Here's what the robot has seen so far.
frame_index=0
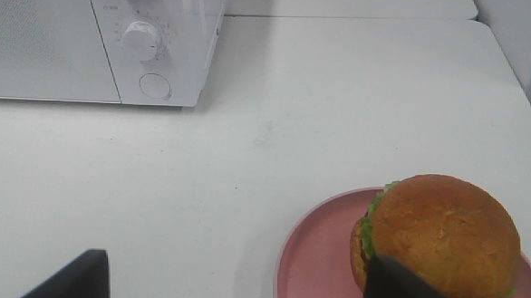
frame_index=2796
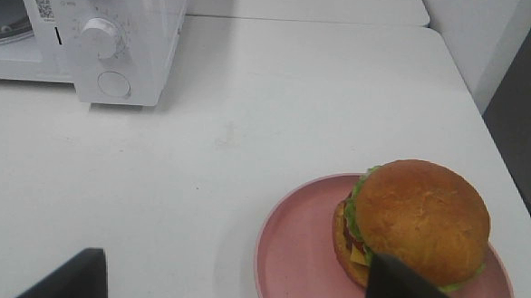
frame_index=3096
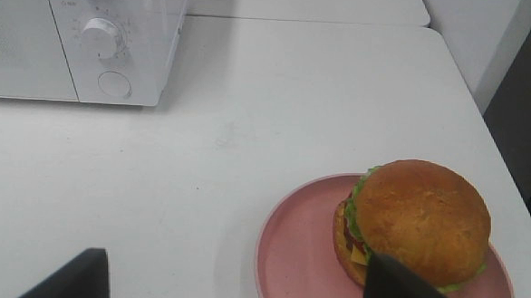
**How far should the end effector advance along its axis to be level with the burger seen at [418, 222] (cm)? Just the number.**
18.2

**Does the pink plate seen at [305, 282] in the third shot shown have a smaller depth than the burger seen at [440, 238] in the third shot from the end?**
no

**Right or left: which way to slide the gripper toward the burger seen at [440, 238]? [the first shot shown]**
right

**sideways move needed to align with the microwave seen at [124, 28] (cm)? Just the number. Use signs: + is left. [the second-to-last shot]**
10.9

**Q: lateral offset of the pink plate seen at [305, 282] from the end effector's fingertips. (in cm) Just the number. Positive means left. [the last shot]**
-6.0

